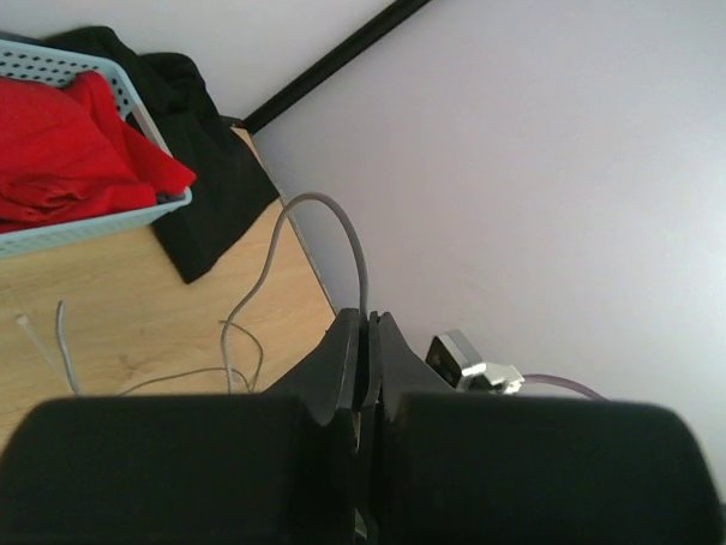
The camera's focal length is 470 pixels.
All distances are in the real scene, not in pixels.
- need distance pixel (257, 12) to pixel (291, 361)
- 0.542 m.
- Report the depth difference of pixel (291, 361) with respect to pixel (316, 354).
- 0.664 m.
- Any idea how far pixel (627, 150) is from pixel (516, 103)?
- 0.194 m.
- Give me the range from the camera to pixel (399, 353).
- 0.104 m.
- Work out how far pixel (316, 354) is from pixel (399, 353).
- 0.018 m.
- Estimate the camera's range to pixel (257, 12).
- 0.697 m.
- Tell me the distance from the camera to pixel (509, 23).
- 0.785 m.
